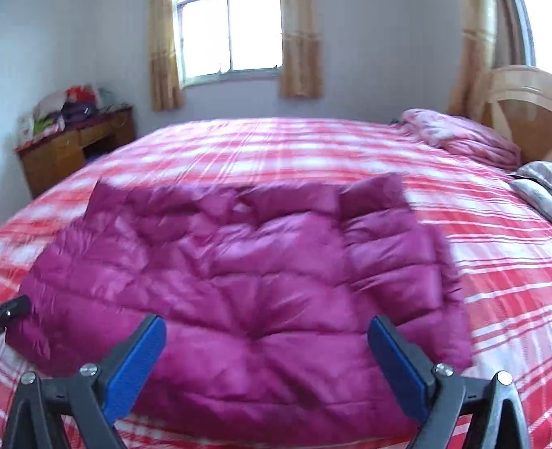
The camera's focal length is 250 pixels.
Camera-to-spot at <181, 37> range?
179.5 centimeters
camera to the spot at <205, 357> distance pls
13.8 centimeters
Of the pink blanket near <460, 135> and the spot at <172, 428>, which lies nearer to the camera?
The spot at <172, 428>
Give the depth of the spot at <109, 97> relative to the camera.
196.6 centimeters
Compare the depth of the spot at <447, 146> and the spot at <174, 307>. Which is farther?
The spot at <447, 146>
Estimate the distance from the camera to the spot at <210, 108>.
207.7 centimeters
